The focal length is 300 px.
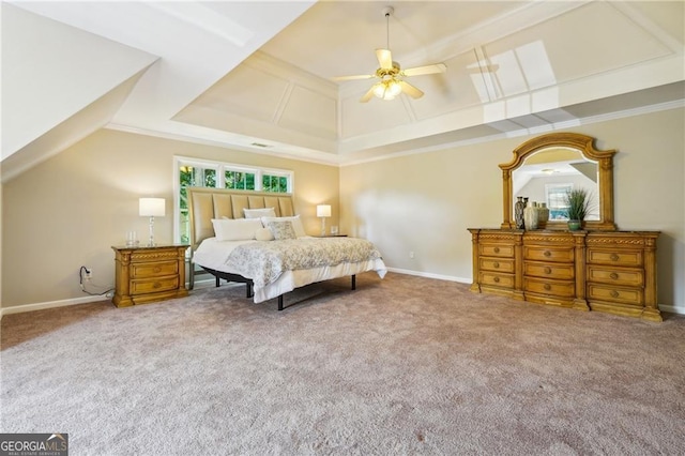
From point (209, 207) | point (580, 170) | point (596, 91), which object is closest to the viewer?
point (596, 91)

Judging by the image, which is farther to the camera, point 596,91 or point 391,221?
point 391,221

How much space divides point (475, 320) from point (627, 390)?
1376 millimetres

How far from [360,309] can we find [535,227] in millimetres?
2750

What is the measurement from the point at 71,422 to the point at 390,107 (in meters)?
5.10

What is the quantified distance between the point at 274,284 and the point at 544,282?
346cm

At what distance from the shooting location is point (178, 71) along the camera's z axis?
9.45ft

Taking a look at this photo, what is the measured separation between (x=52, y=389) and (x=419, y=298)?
12.1 feet

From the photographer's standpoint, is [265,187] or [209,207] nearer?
[209,207]

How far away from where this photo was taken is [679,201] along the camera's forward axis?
3502mm

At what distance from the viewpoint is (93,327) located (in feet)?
9.99

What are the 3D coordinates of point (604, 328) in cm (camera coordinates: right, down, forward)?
(262, 100, 299)

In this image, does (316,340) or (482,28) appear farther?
(482,28)

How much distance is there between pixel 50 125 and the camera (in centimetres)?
234

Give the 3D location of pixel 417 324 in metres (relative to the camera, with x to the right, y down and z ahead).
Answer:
(0.79, 1.01, 3.11)

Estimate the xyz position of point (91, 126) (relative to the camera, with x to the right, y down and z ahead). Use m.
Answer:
(-3.10, -1.25, 3.68)

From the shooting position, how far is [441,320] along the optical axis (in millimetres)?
3236

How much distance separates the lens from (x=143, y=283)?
154 inches

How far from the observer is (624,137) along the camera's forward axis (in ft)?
12.5

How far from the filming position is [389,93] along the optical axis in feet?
11.4

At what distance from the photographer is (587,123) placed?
13.2 ft

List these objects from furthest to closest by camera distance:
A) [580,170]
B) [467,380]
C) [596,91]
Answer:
1. [580,170]
2. [596,91]
3. [467,380]

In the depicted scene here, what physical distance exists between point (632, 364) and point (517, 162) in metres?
3.15
